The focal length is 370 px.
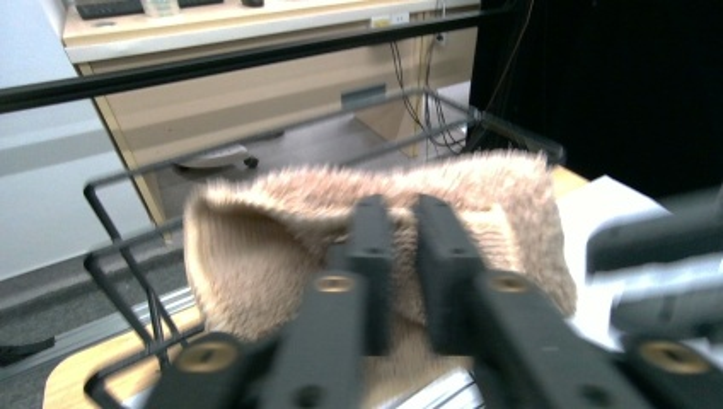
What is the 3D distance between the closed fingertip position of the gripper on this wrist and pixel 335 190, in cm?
2.2

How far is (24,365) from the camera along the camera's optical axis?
101.0cm

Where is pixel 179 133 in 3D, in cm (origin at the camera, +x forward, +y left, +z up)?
(124.5, 61.5, 24.0)

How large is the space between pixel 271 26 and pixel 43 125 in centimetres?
70.2

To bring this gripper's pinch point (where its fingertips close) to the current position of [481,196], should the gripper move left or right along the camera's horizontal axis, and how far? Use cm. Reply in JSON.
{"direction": "right", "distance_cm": 3.0}

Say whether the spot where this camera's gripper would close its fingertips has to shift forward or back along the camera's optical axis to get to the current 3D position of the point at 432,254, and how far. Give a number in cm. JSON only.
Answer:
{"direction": "back", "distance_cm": 3.2}

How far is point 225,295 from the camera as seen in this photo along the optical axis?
0.342 ft

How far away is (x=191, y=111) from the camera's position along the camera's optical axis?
123.2 cm

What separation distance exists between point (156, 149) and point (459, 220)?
1356 mm

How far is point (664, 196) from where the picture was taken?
1.208 meters

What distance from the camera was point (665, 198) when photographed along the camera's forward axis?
1.203m

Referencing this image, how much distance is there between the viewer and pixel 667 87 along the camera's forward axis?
1093mm

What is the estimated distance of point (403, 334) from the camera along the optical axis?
101 mm

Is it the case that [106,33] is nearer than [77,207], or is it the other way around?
[106,33]

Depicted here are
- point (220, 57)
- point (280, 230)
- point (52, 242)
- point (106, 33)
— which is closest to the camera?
point (280, 230)

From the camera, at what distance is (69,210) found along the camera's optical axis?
1.160 m

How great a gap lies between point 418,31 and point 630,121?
0.770 meters

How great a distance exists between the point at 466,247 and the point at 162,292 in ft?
4.464

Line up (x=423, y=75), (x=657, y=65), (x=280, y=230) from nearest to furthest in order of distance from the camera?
(x=280, y=230), (x=657, y=65), (x=423, y=75)

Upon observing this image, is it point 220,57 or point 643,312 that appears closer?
point 643,312

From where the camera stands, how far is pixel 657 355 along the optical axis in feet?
0.177

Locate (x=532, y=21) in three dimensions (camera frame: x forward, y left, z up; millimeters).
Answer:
(1268, -589, 634)

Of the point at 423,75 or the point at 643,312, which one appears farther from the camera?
the point at 423,75

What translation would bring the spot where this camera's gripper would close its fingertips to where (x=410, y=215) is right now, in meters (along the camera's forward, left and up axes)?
(-0.012, -0.004, 0.005)

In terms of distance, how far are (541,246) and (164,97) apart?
1299 millimetres

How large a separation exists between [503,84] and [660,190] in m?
0.635

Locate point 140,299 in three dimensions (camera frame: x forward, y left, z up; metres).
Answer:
(1.196, 0.721, -0.307)
